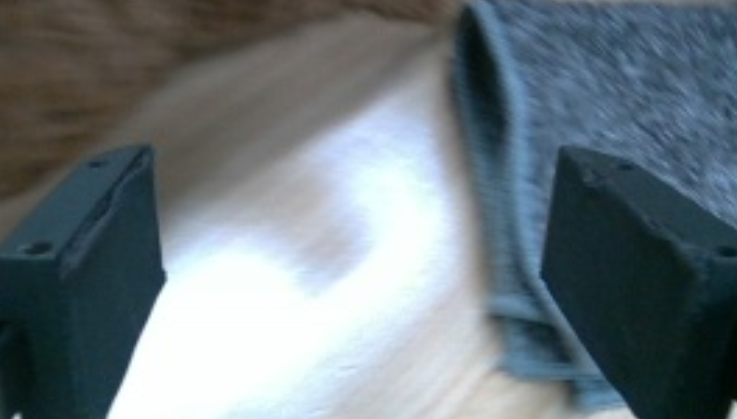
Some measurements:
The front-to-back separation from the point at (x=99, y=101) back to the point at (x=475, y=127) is 4.9 centimeters.
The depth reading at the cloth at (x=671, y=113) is 22.0 centimeters.
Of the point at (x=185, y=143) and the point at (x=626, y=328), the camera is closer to the point at (x=626, y=328).
